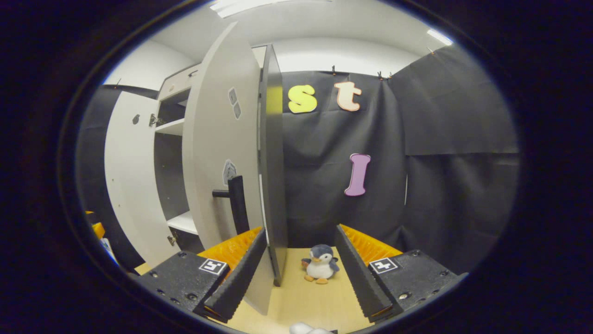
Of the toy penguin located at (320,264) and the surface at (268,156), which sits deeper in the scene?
The toy penguin located at (320,264).
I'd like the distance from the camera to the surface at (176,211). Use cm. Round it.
48 centimetres.
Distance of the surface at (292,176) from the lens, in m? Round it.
0.85 metres.
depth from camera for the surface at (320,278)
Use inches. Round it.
19 inches.
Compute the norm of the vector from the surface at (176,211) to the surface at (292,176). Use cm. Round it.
67 centimetres.
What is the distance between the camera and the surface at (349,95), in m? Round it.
0.83 metres.
